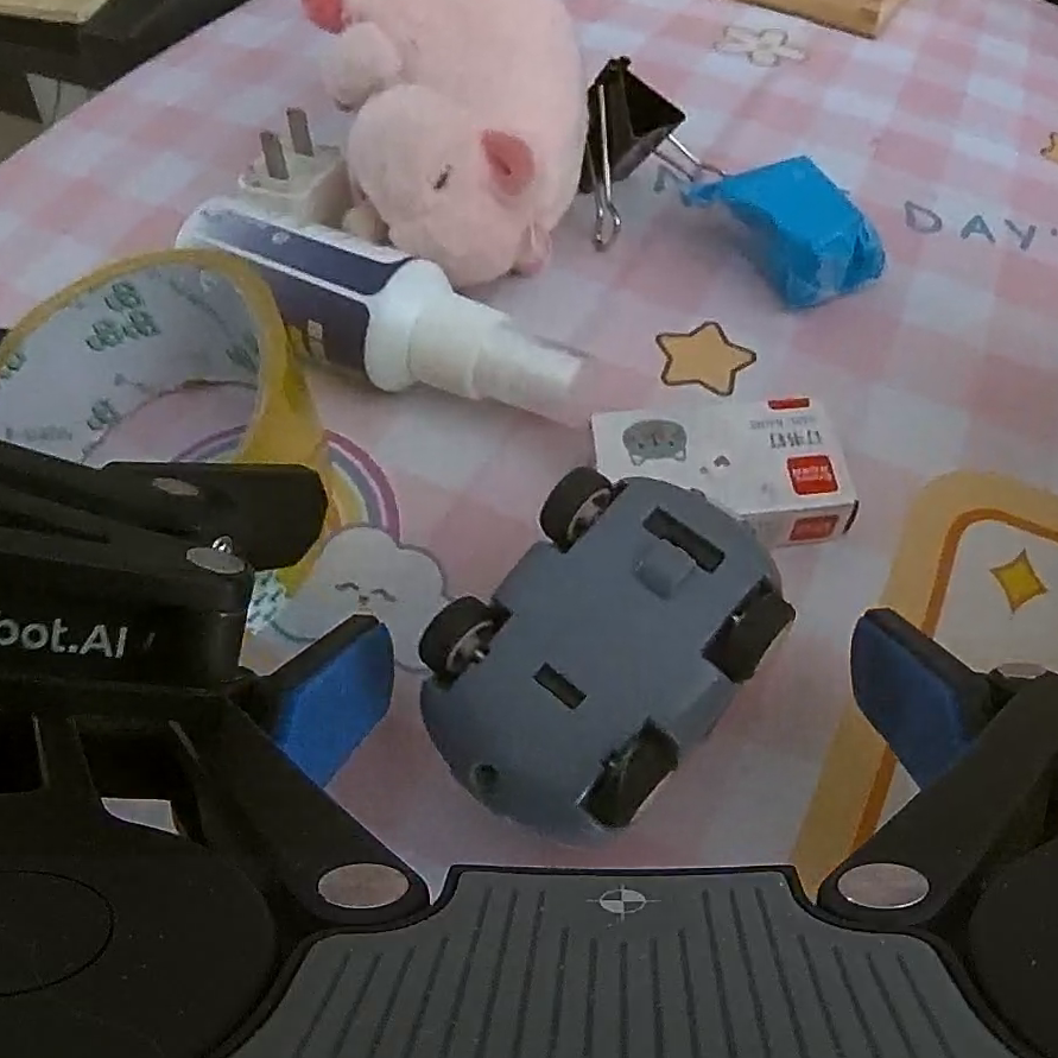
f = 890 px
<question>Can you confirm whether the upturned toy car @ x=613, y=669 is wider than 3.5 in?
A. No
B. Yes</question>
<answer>A</answer>
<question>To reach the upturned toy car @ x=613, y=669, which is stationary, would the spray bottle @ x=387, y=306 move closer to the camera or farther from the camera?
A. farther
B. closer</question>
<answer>B</answer>
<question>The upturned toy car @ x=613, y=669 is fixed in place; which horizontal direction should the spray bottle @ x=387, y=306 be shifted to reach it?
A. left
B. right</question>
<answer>B</answer>
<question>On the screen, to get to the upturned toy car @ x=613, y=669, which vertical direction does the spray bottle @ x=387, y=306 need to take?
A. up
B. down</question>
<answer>B</answer>
